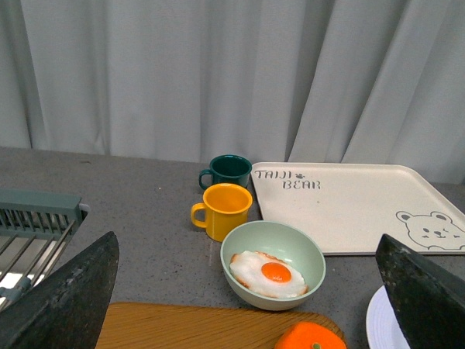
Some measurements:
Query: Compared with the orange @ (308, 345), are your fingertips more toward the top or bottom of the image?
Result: top
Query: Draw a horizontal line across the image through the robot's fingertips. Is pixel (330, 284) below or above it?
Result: below
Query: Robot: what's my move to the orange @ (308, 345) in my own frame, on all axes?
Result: right: 76mm, down: 205mm, forward: 95mm
